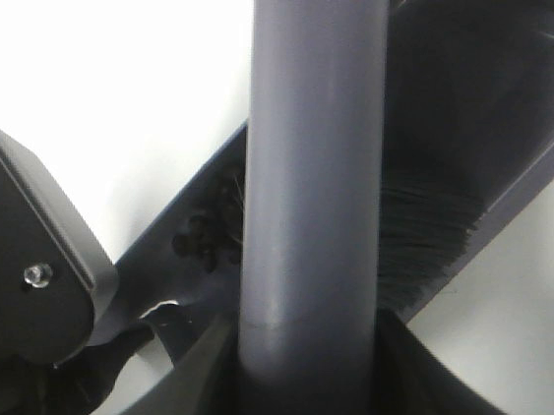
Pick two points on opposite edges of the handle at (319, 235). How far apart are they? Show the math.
True size ~ 2.8 cm
Edges: (243, 233), (378, 238)
Apparent size = sqrt((378 - 243)**2 + (238 - 233)**2) = 135 px
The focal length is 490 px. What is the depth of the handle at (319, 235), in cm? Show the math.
Distance = focal length * true size / apparent size = 490 * 2.8 / 135 = 10.2 cm
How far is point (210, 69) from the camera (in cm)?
26.1
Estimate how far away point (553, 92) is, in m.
0.169
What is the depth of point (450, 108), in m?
0.187
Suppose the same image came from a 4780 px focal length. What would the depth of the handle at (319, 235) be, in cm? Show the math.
Distance = focal length * true size / apparent size = 4780 * 2.8 / 135 = 99.1 cm
